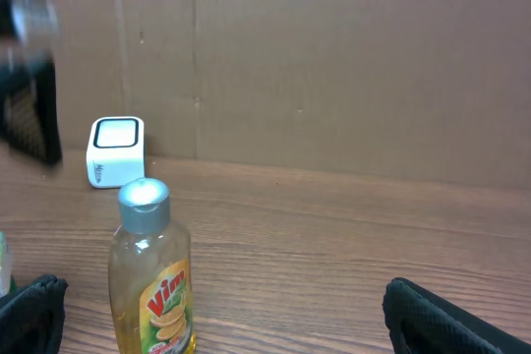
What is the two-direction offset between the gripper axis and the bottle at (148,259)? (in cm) 5.2 cm left / 5.8 cm down
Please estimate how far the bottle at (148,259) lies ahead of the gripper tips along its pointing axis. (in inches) 3.4 in
